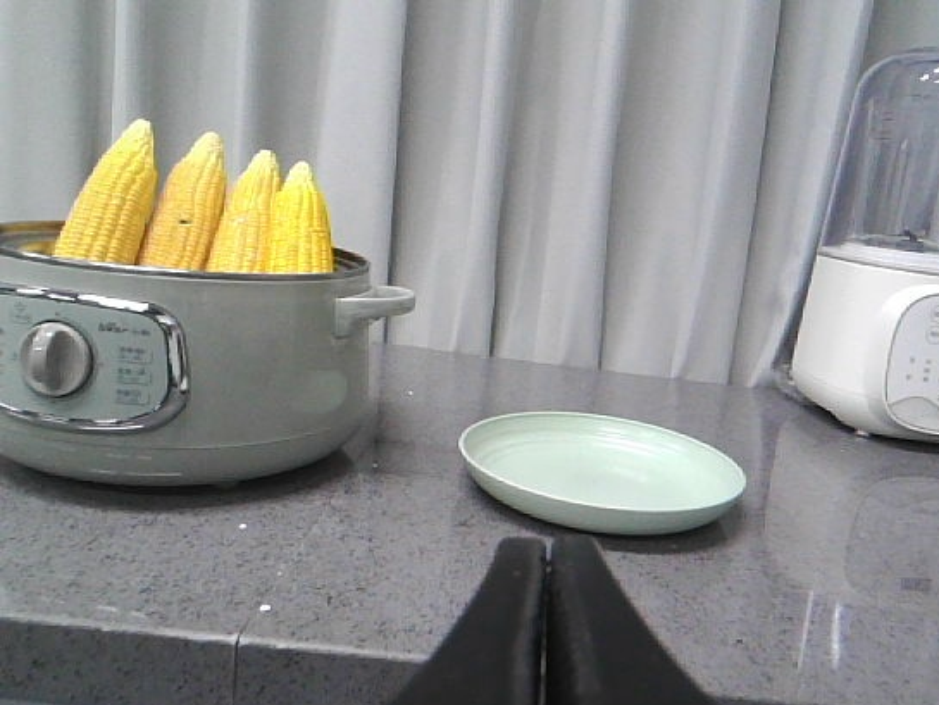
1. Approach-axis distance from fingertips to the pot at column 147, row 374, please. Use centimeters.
33.2 cm in the pointing direction.
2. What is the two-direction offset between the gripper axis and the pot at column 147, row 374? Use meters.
The alignment correction needed for the pot at column 147, row 374 in the end effector's frame is 0.211 m to the left and 0.088 m down.
